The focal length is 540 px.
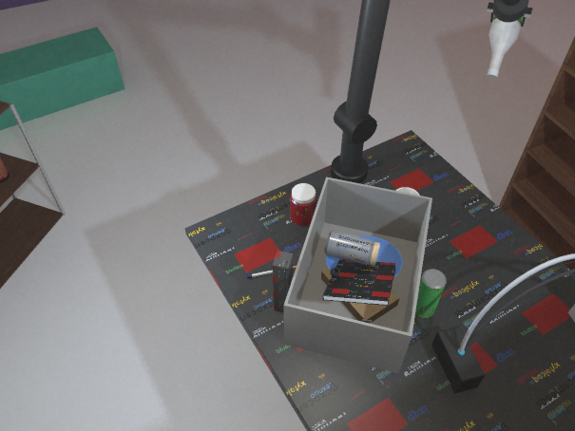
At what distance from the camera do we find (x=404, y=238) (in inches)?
56.07

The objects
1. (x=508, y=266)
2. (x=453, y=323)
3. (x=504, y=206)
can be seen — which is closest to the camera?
(x=453, y=323)

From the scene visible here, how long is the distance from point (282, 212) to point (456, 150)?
1.583 metres

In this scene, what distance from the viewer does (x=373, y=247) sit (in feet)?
4.060

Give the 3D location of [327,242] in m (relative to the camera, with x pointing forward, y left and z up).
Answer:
(1.249, -0.092, -0.062)

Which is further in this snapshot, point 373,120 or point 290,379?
point 373,120

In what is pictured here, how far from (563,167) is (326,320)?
4.828 feet

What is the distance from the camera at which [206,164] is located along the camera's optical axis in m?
2.706

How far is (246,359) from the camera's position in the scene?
6.655 ft

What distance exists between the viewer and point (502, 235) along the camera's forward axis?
1.438 m

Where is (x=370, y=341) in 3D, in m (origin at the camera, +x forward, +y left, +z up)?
(1.117, -0.170, -0.259)

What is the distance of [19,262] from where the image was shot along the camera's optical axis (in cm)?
231.0

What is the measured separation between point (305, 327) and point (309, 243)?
0.653 ft

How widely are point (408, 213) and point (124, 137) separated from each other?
192.5 centimetres

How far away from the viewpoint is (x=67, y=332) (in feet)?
6.893

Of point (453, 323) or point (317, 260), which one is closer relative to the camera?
point (453, 323)

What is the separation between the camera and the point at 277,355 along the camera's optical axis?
121.6 centimetres

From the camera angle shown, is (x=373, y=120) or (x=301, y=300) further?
(x=373, y=120)

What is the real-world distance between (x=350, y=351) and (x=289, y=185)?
55.7 centimetres

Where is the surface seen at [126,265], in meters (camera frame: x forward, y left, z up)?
(2.308, 0.683, -0.212)

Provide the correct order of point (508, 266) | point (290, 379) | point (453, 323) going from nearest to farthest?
1. point (290, 379)
2. point (453, 323)
3. point (508, 266)

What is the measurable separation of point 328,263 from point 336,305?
10.3 cm

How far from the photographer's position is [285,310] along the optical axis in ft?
3.675
